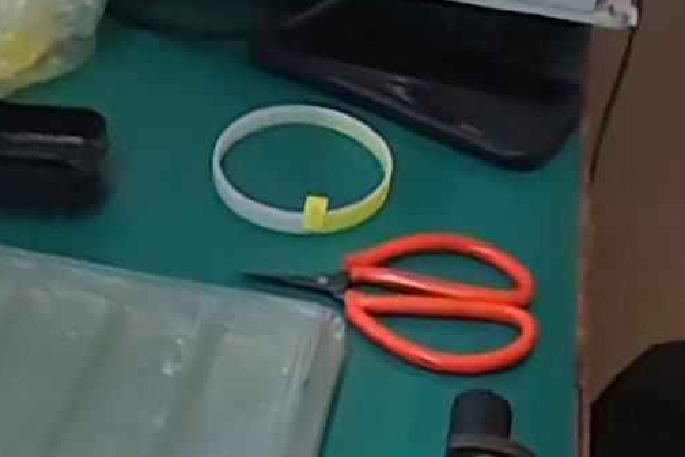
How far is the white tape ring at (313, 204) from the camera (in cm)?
48.0
